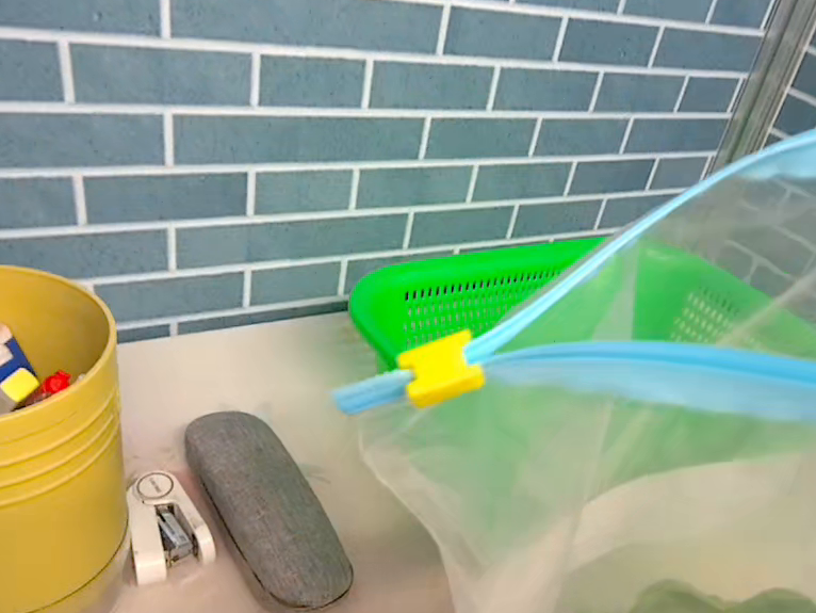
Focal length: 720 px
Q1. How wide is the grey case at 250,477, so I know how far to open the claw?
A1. The grey case at 250,477: about 0.056 metres.

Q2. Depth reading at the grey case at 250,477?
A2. The camera is 0.439 metres from the grey case at 250,477.

